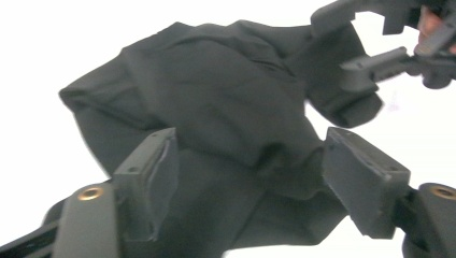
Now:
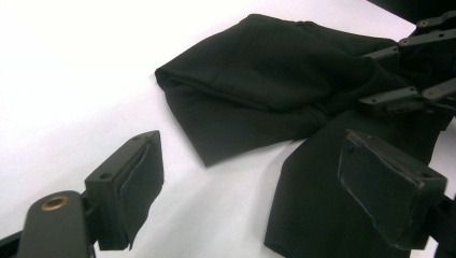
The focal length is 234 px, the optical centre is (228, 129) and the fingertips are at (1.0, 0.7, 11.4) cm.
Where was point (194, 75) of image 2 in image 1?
[111, 95]
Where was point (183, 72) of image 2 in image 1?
[98, 91]
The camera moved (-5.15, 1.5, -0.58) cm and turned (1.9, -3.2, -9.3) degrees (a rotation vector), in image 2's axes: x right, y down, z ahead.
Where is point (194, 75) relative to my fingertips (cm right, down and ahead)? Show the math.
Same point in image 1: (111, 95)
Lens distortion: small
Without the rotation = (111, 95) rotated by (-1.9, 3.2, 9.3) degrees = (134, 87)
Disparity in x = 134 − 194 = -60 px
Pixels from centre = 134 − 228 = -94 px
Depth = (focal length × move right − pixels from centre × move ahead) / disparity = (234 × (-5.15) − (-94) × (-0.58)) / (-60) = (-1205.1 − 54.52) / (-60) = -1259.62 / (-60) = 21.0 cm
Right of the camera = (x − centre x) × depth / focal length = (194 − 228) × 21.0 / 234 = -3.1 cm
Down from the camera = (y − centre y) × depth / focal length = (75 − 129) × 21.0 / 234 = -4.8 cm
From the fingertips = (right, down, depth) − fingertips = (-3.1, -4.8, 21.0) − (1.0, 0.7, 11.4) = (-4.1, -5.5, 9.6) cm
Between the fingers? no
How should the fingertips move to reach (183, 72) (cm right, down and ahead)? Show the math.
Same point in image 1: (98, 91)
Lens distortion: small
Without the rotation = (98, 91) rotated by (-1.9, 3.2, 9.3) degrees = (122, 81)
Disparity in x = 122 − 183 = -61 px
Pixels from centre = 122 − 228 = -106 px
Depth = (focal length × move right − pixels from centre × move ahead) / disparity = (234 × (-5.15) − (-106) × (-0.58)) / (-61) = (-1205.1 − 61.48) / (-61) = -1266.58 / (-61) = 20.8 cm
Right of the camera = (x − centre x) × depth / focal length = (183 − 228) × 20.8 / 234 = -4.0 cm
Down from the camera = (y − centre y) × depth / focal length = (72 − 129) × 20.8 / 234 = -5.1 cm
From the fingertips = (right, down, depth) − fingertips = (-4.0, -5.1, 20.8) − (1.0, 0.7, 11.4) = (-5.0, -5.8, 9.4) cm
Between the fingers? no
